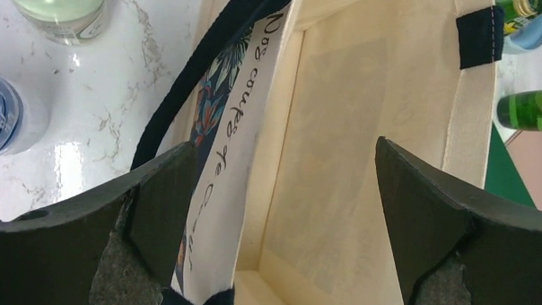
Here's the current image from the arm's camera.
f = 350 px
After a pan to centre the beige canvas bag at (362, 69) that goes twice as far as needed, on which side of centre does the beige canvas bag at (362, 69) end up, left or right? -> left
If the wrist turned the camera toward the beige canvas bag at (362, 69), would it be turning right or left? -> right
